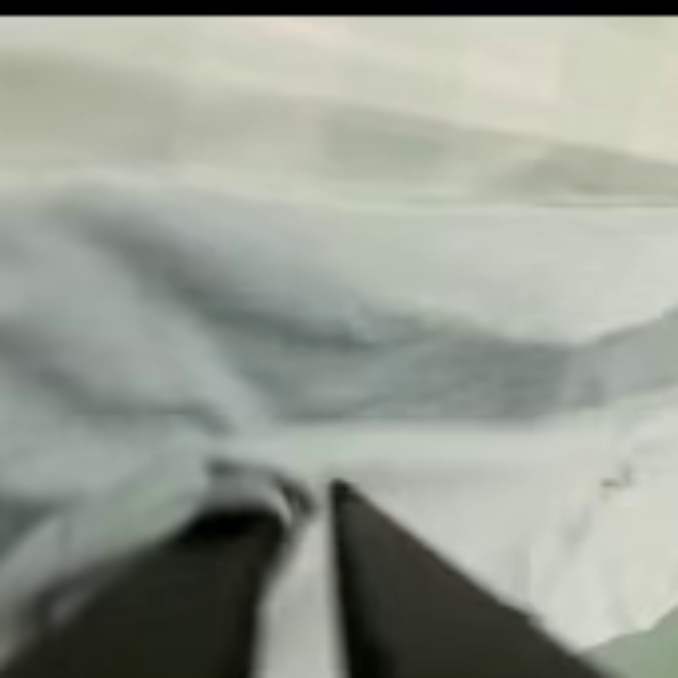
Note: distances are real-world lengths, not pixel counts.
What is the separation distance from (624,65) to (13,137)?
186 millimetres

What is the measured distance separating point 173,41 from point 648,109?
16.6 cm

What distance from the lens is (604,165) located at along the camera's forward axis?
295mm

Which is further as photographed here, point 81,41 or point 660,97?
point 660,97

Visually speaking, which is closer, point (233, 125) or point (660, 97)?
point (233, 125)

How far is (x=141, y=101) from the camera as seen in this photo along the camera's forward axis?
19.6cm

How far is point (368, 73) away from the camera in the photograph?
0.231 metres

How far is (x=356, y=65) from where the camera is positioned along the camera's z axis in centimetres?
22.8

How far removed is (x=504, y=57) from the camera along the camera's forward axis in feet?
0.842

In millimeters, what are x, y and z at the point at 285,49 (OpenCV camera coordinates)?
(-12, -64, 214)

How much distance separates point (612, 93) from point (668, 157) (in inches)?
1.50

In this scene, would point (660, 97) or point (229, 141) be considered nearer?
point (229, 141)

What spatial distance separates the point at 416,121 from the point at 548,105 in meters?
0.050

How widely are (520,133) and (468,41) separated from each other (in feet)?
0.109

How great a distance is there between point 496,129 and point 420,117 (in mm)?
29

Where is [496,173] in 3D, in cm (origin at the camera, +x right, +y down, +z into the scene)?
(4.3, -4.6, 26.7)

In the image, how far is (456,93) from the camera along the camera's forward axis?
0.819ft

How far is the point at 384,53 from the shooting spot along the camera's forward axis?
0.232 metres

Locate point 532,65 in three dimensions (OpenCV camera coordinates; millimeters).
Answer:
(52, -74, 264)

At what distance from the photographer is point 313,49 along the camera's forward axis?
8.62 inches

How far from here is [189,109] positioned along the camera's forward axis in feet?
0.666
